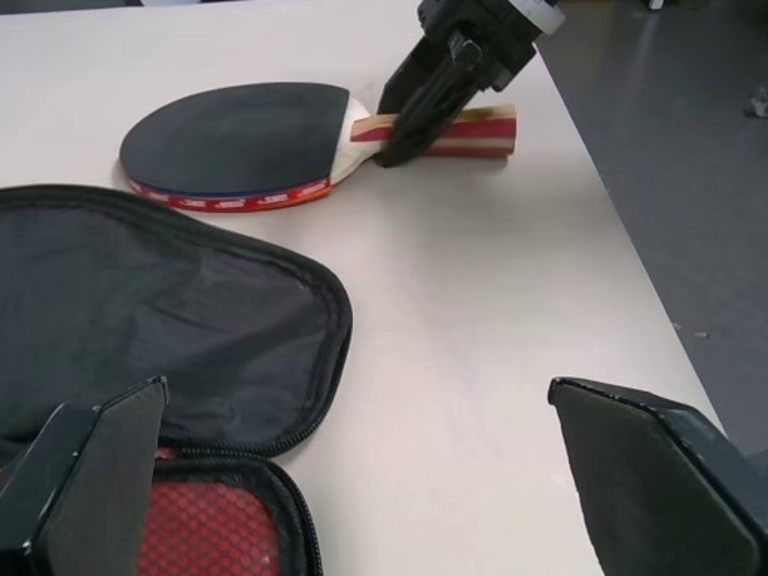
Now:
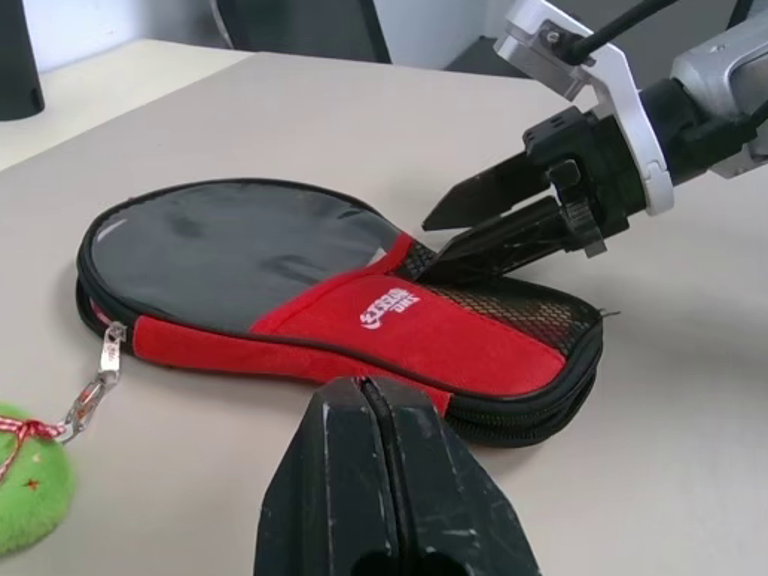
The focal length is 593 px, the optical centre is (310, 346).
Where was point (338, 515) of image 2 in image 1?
on the gripper
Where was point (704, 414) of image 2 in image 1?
[461, 327]
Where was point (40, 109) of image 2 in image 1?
out of view
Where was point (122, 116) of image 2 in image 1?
out of view
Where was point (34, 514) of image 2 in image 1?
out of view
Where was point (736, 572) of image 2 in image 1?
[497, 479]
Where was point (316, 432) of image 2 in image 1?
on the gripper
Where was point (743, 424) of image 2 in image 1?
[494, 327]
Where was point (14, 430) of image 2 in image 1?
out of view
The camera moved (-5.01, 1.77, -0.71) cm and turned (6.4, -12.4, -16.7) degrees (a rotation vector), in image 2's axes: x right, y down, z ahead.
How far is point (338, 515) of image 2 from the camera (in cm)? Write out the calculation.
In image 1: it moves with the camera, so can't triangulate
Depth ≈ 6.1 cm
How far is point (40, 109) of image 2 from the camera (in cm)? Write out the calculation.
In image 1: out of view, so can't triangulate
Depth ≈ 58.4 cm
